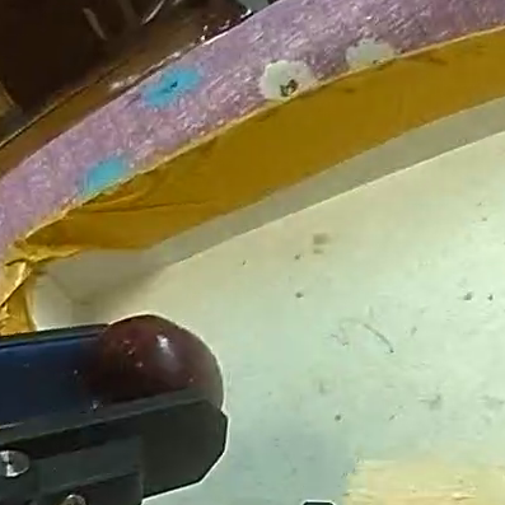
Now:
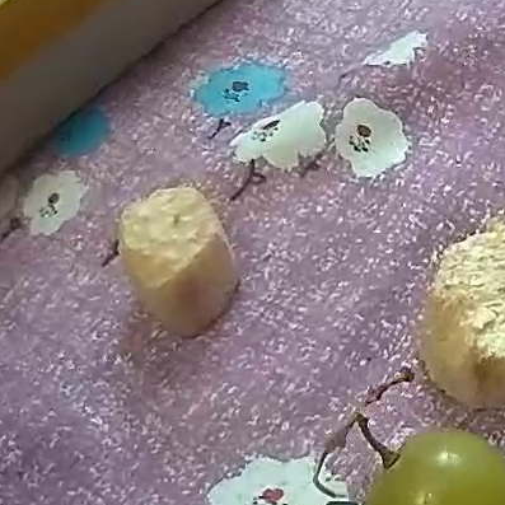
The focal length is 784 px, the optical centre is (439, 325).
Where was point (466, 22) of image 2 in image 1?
out of view
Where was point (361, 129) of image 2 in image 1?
out of view
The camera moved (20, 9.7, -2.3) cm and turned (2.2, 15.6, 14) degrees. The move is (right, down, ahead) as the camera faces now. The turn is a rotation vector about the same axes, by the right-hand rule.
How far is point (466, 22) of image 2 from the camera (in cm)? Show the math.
Same point in image 1: out of view, so can't triangulate
Depth by eye: about 18.2 cm
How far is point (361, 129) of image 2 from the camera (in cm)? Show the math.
Same point in image 1: out of view, so can't triangulate
Depth by eye: about 17.5 cm
